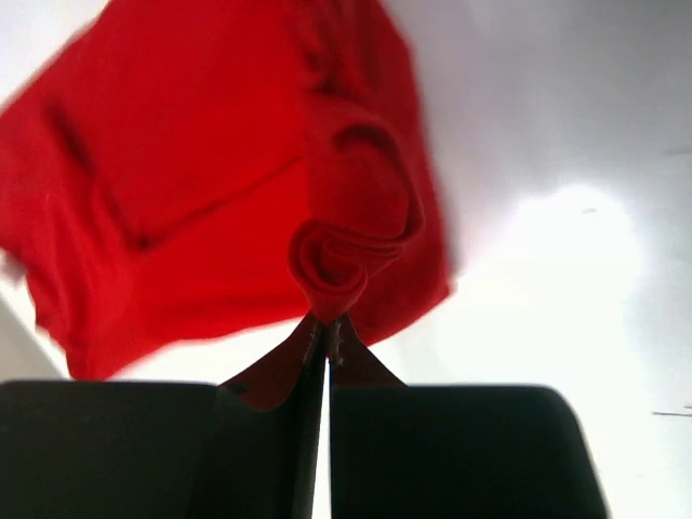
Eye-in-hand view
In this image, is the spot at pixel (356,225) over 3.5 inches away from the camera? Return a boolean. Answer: true
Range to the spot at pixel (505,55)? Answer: From the lens, the spot at pixel (505,55) is about 0.180 meters away.
